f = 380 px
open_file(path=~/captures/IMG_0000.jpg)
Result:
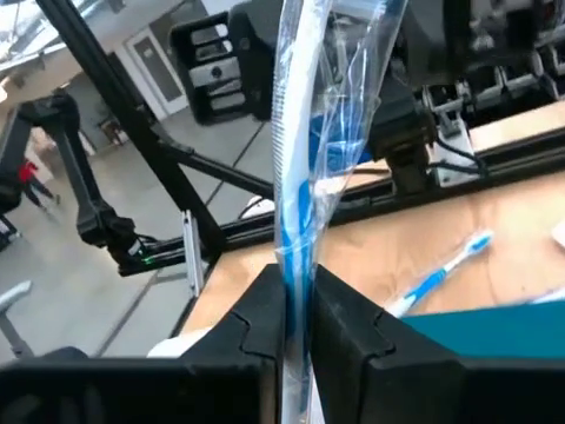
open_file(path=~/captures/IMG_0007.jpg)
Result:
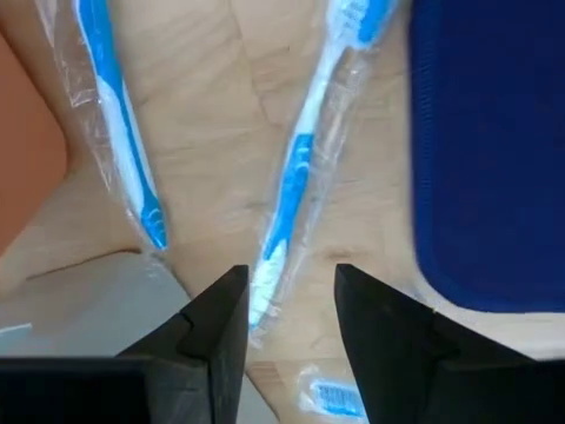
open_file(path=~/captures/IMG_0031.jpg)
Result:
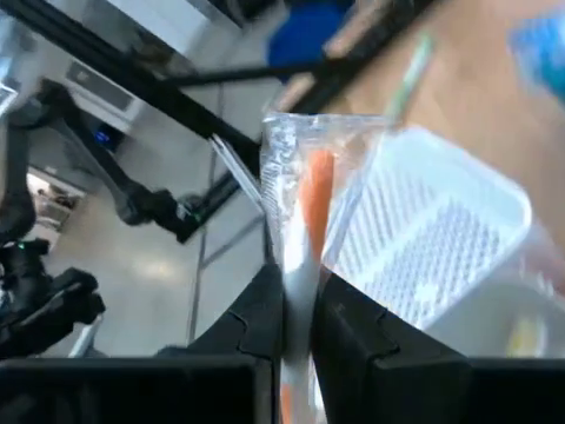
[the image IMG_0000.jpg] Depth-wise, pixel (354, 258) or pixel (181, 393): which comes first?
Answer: The closer one is pixel (181, 393).
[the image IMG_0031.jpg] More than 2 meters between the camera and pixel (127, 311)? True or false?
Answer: true
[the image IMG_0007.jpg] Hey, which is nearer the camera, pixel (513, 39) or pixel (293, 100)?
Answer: That's pixel (513, 39).
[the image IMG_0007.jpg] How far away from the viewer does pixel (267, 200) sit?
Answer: Somewhere near 0.169 meters.
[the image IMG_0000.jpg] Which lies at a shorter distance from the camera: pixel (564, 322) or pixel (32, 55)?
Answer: That's pixel (564, 322).
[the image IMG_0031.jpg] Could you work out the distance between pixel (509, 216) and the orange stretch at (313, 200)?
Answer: Estimated: 0.241 meters.
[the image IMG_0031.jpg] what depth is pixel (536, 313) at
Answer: About 0.270 meters from the camera.
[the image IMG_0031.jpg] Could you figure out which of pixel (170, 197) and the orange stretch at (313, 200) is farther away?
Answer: Pixel (170, 197), by depth.
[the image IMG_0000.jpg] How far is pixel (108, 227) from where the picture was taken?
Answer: That's 0.768 meters.
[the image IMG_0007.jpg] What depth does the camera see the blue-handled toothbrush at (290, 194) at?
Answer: Roughly 0.164 meters from the viewpoint.
